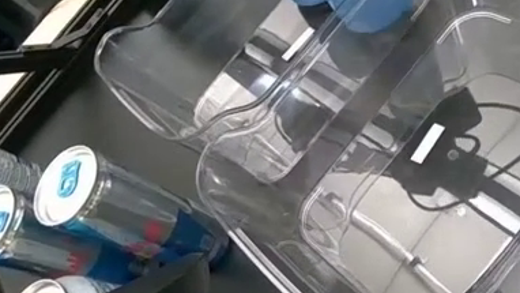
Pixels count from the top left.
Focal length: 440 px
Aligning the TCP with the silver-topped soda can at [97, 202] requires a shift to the left.
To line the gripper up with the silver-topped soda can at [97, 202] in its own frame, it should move 0.148 m to the left and 0.042 m down.
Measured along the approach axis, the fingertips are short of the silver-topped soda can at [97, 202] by 0.149 m.
